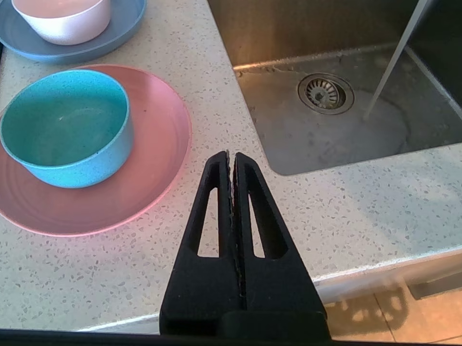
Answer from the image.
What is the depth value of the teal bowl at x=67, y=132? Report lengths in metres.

About 0.326 m.

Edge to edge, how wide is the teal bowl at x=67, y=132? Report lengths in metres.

About 0.114 m.

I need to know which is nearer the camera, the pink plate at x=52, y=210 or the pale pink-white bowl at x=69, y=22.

The pink plate.

